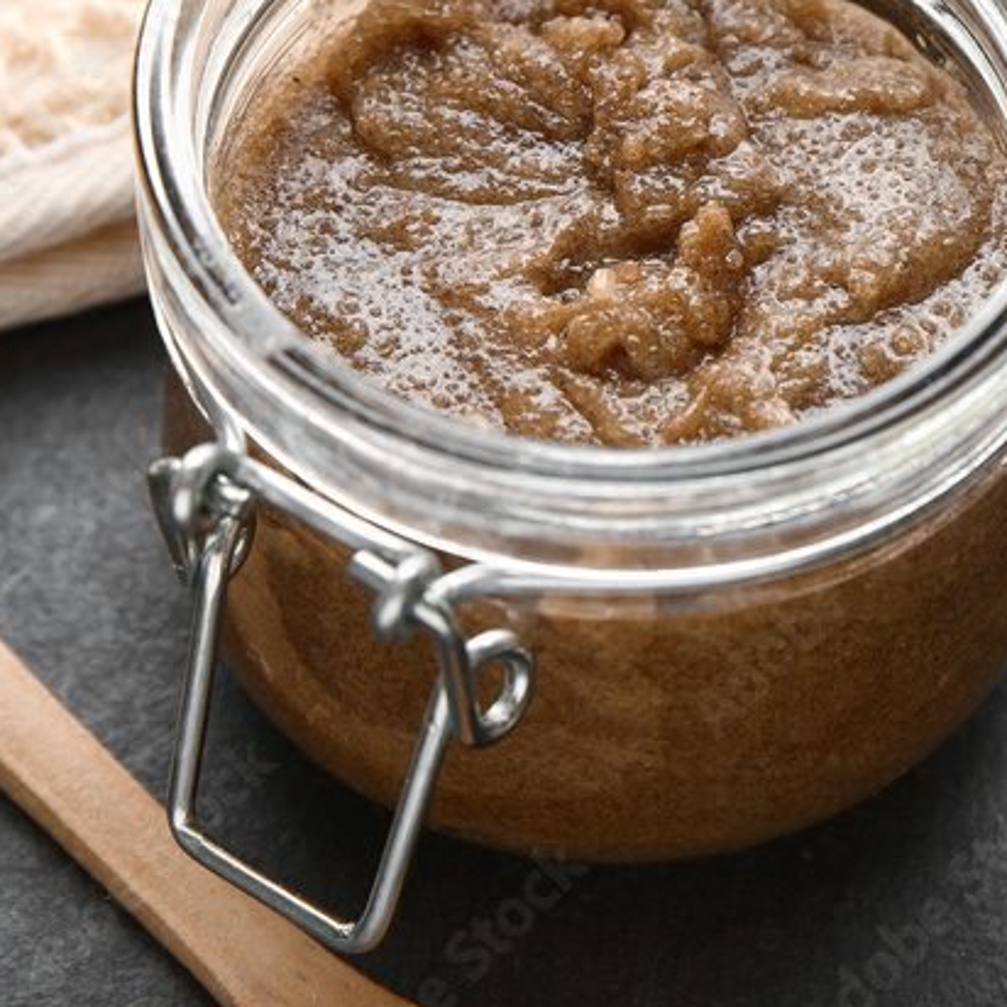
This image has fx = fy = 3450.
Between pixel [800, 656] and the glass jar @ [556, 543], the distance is thirty millimetres.
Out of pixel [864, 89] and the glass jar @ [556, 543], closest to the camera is the glass jar @ [556, 543].
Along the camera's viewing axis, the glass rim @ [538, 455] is three hundred two millimetres out.
